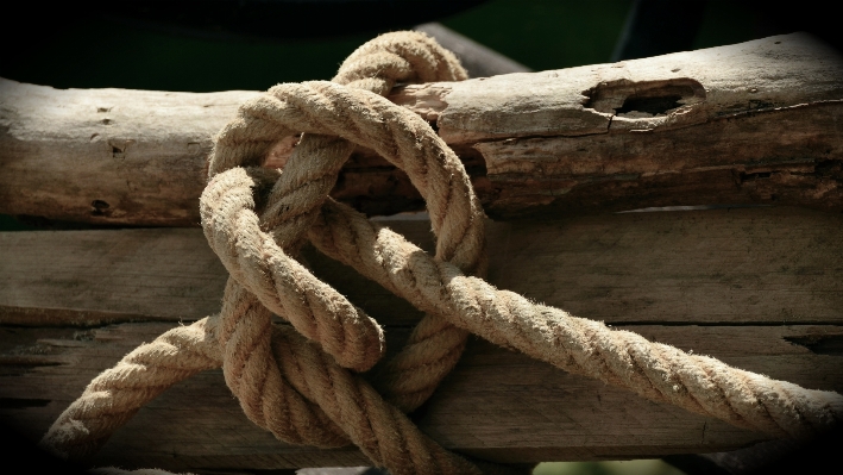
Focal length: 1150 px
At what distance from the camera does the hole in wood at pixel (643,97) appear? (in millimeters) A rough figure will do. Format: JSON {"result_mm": 567}
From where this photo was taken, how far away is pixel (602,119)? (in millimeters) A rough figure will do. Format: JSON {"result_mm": 559}
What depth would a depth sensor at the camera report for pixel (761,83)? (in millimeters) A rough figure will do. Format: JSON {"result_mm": 546}
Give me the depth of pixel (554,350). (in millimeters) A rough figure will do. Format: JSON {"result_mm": 532}
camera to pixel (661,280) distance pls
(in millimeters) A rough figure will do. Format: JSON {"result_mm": 574}
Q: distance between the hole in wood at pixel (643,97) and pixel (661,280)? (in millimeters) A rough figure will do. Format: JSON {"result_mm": 92}
